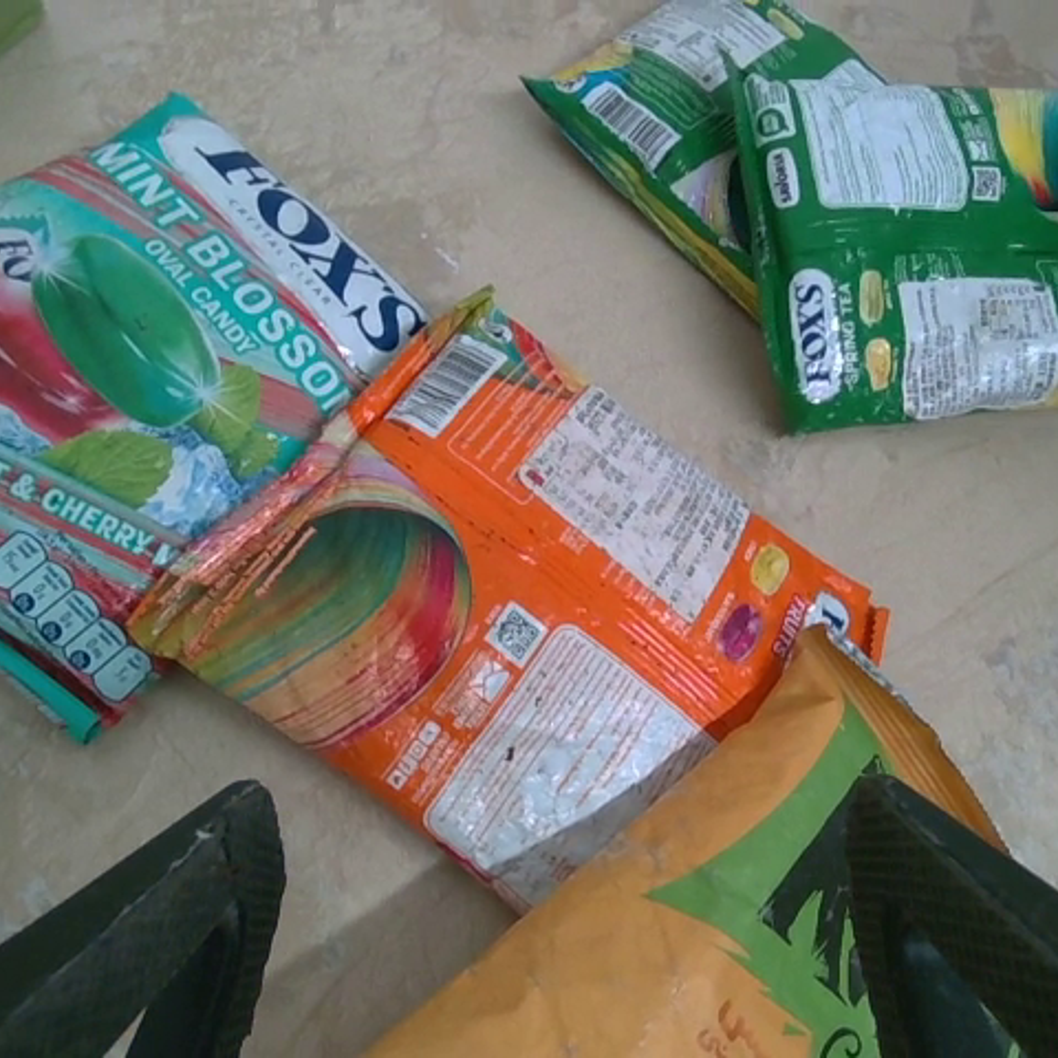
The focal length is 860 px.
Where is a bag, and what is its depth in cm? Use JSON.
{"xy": [699, 937], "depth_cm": 17.1}
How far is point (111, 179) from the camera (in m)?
0.215
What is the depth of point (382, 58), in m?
0.318
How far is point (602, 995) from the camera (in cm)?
16.2
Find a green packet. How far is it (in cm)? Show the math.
Pixel: (929, 285)
Opposite edges: (939, 90), (965, 410)
Size in pixels = √((965 − 939)² + (410 − 90)²) = 321 px
Physical size ≈ 12.0 cm
Distance = focal length × physical size / size in pixels = 860 × 12.0 / 321 = 32.1 cm
